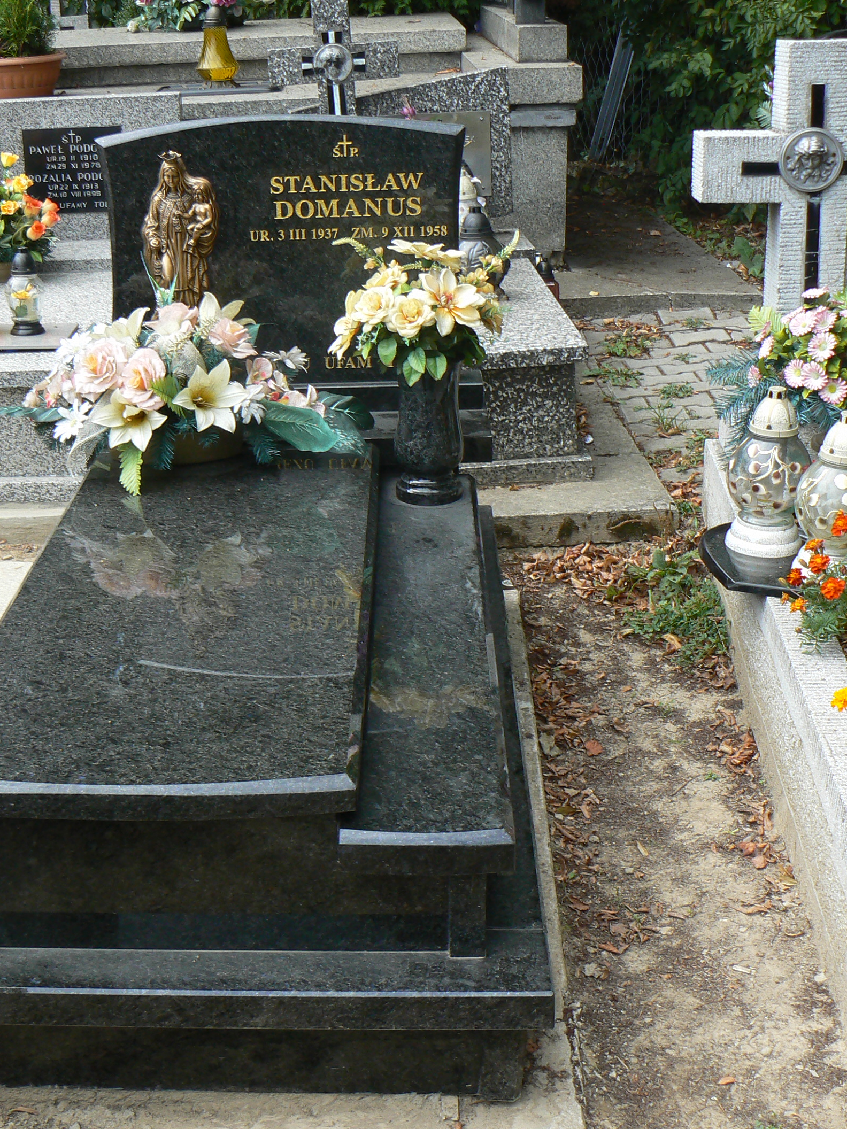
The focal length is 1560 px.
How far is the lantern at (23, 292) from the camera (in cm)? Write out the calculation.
Endpoints: (21, 248), (30, 336)
True span ≈ 27.1 cm
Apparent span = √((30 - 21)² + (336 - 248)²) = 88 px
Depth = focal length × true span / apparent span = 1560 × 27.1 / 88 = 480.4 cm
